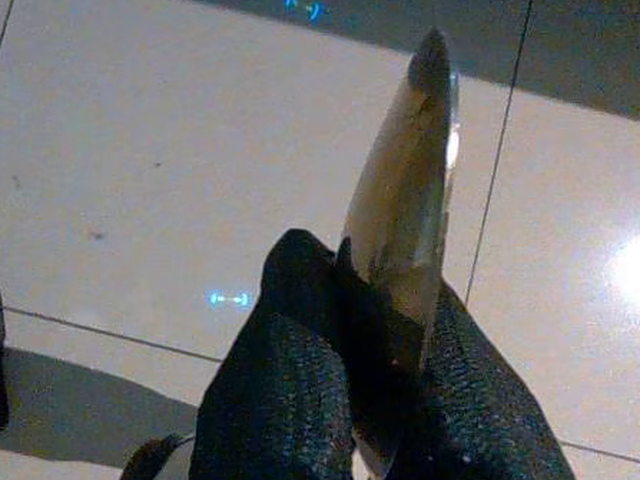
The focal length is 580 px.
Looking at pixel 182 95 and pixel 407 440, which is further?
pixel 182 95

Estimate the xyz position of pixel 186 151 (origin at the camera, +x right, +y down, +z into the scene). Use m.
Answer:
(-0.142, -0.095, 0.605)

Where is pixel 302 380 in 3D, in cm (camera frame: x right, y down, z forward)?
(-0.2, 1.5, 6.2)

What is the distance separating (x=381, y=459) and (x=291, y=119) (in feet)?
1.841

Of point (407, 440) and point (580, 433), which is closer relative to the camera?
point (407, 440)

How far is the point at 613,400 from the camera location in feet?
1.991

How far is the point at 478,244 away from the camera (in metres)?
0.609

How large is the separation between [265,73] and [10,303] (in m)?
0.362

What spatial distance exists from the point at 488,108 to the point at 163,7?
1.217 ft

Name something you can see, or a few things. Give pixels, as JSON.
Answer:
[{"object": "shiny metal utensil", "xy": [414, 178]}]

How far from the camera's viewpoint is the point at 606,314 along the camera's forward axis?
0.614 meters

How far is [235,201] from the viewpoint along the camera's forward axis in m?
0.601

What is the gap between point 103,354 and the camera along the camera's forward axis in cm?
60.7

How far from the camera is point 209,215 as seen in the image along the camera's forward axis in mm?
598

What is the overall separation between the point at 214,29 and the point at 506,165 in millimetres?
349

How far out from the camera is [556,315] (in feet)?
1.998

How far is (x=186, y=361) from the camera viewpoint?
0.603m
